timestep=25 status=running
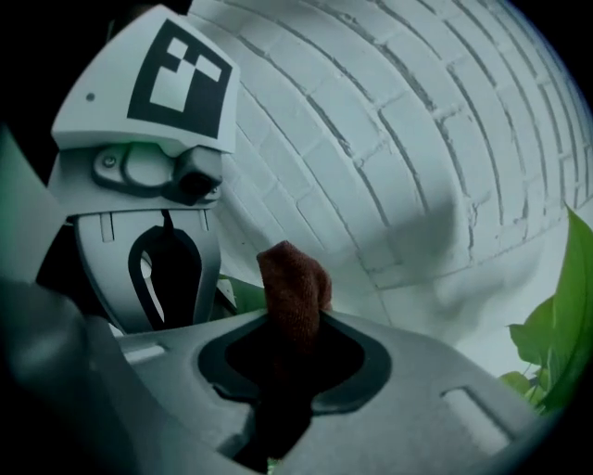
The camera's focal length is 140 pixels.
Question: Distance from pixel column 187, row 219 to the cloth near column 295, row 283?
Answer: Looks like 8.5 cm.

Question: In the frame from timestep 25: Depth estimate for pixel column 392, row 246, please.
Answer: It's about 21.4 cm away.

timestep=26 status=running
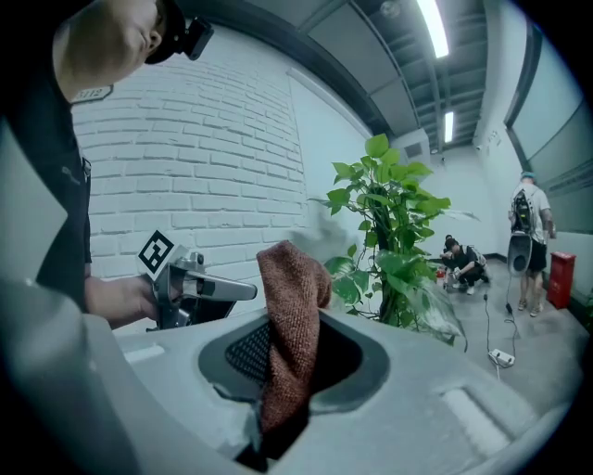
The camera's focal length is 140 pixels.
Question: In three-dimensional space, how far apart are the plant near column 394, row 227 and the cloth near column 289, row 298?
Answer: Just about 75.0 cm.

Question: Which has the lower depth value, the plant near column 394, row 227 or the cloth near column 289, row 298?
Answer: The cloth is nearer the lens.

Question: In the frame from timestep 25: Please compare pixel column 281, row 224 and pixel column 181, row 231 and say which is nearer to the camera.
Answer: Looks like pixel column 181, row 231.

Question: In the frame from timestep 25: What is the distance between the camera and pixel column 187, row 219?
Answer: I'd estimate 8.1 cm.

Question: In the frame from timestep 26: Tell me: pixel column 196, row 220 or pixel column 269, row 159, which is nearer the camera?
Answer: That would be pixel column 196, row 220.

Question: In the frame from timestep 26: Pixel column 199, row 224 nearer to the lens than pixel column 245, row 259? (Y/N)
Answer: Y

